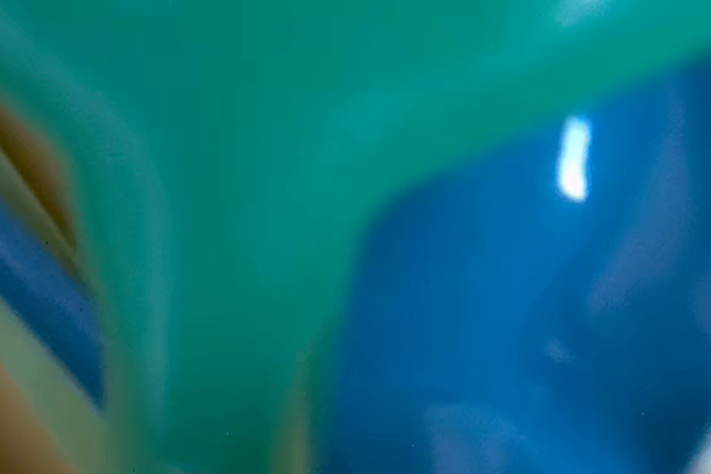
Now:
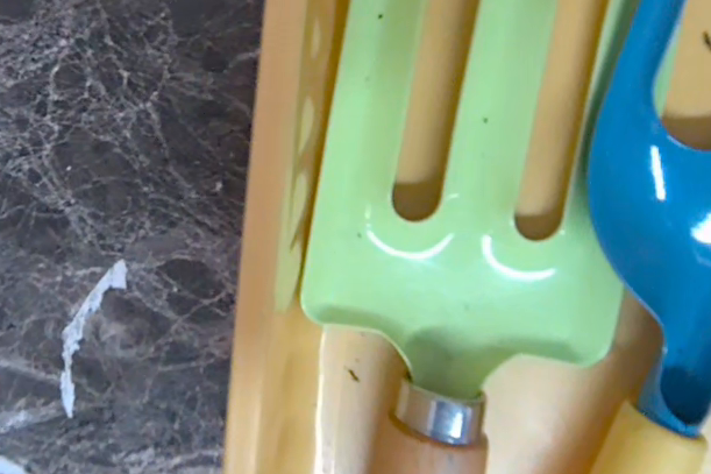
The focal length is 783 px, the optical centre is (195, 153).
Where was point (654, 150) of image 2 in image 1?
moved
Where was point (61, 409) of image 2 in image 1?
out of view
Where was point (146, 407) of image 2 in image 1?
out of view
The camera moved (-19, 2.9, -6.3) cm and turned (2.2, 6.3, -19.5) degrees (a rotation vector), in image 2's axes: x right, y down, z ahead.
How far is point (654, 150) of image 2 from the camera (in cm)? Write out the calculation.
Same point in image 1: it moved, so can't triangulate
Depth by eye ≈ 16.3 cm
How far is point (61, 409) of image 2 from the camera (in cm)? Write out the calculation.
Same point in image 1: out of view, so can't triangulate
Depth by eye ≈ 20.4 cm
